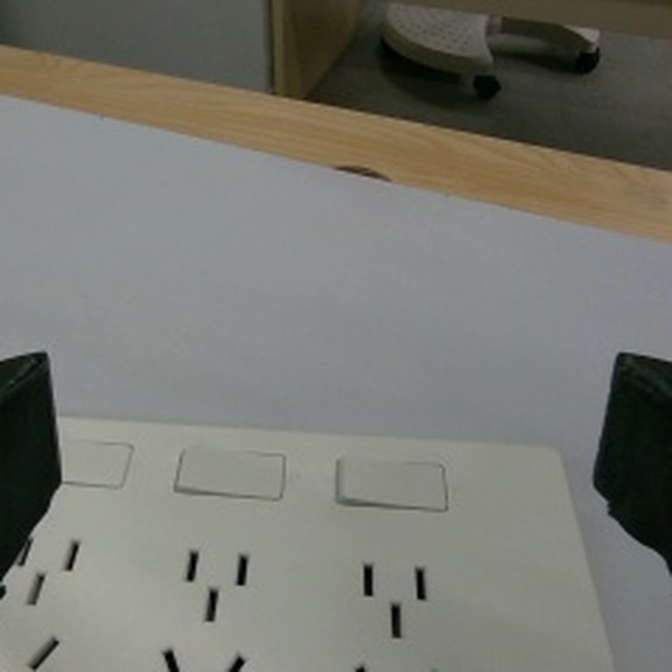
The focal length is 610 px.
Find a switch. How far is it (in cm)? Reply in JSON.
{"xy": [387, 483], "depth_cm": 16.5}
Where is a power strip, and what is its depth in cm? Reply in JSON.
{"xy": [239, 550], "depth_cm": 15.5}
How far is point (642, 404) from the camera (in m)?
0.08
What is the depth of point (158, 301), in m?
0.25
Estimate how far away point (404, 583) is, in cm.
14.8
